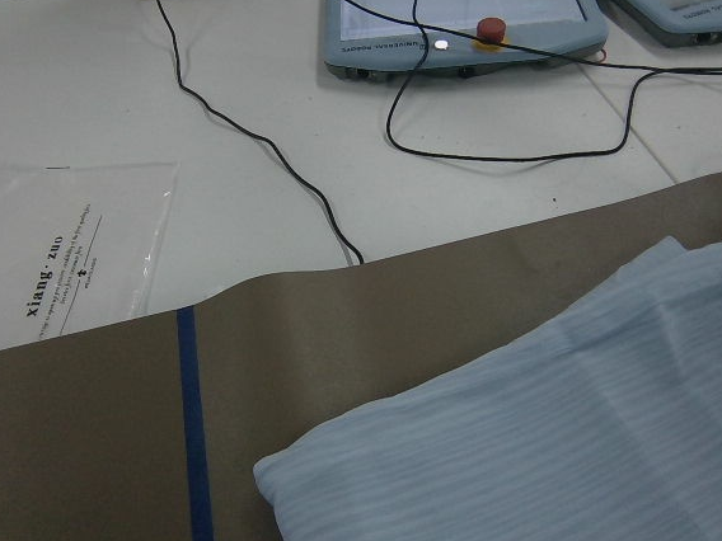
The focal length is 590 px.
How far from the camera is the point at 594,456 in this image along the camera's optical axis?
278 mm

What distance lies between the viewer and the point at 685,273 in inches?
12.11

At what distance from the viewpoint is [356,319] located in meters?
0.33

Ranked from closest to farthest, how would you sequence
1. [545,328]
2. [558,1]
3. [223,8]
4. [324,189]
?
[545,328] < [324,189] < [558,1] < [223,8]

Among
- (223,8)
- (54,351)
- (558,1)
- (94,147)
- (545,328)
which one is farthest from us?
(223,8)

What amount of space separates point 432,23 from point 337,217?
0.893 feet

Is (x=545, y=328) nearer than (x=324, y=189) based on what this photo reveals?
Yes

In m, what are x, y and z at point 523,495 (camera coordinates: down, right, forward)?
(0.103, 0.074, 0.270)

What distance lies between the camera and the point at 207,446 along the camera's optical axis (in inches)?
11.56

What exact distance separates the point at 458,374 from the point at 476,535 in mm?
74

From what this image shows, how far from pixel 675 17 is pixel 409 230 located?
386 millimetres

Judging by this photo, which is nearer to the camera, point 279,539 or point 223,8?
point 279,539

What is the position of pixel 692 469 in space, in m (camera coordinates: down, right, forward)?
(0.091, 0.151, 0.271)

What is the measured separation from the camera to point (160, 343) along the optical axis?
33.1 centimetres

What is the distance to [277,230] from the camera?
51.9 centimetres

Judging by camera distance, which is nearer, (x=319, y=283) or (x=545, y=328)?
(x=545, y=328)

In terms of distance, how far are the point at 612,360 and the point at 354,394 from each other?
0.13 m

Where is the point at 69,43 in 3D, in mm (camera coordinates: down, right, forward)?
(-282, -363, 731)

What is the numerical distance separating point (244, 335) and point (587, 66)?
0.50m

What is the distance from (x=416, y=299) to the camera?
1.110ft

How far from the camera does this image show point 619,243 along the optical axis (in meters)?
0.35

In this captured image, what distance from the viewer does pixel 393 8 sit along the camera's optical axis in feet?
2.19
